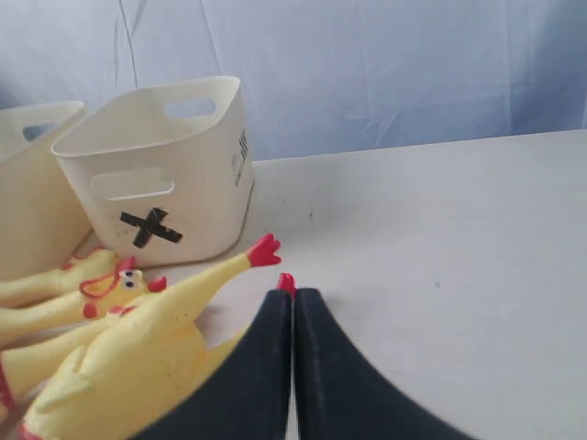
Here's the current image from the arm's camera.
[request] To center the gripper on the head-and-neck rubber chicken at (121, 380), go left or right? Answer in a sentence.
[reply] The head-and-neck rubber chicken at (121, 380) lies to the gripper's left.
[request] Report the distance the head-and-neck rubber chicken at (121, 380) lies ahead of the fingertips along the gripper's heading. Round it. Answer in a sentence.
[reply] Looking down the gripper's axis, the fingertips are behind the head-and-neck rubber chicken at (121, 380) by 12 cm.
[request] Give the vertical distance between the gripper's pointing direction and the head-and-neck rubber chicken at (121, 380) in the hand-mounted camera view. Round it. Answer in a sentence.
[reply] The gripper's vertical error to the head-and-neck rubber chicken at (121, 380), expressed in its own frame, is 12 cm down.
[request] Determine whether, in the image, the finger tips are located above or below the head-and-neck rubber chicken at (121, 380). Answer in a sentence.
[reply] The finger tips appear above the head-and-neck rubber chicken at (121, 380) in the image.
